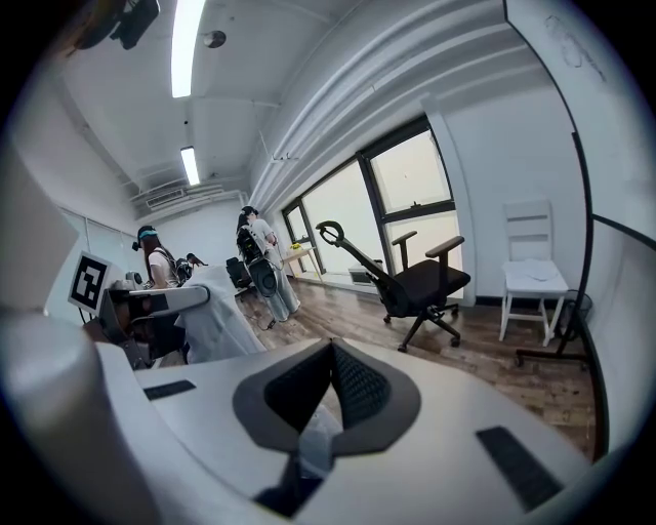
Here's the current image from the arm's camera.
The point at (x=329, y=334) lies at roughly 4.7 feet from the camera.
The point at (x=409, y=155) lies at roughly 4.2 feet from the camera.
The point at (x=315, y=209) lies at roughly 9.1 feet from the camera.
The point at (x=435, y=198) lies at roughly 4.2 feet from the camera.
The point at (x=408, y=293) lies at roughly 3.0 feet from the camera.
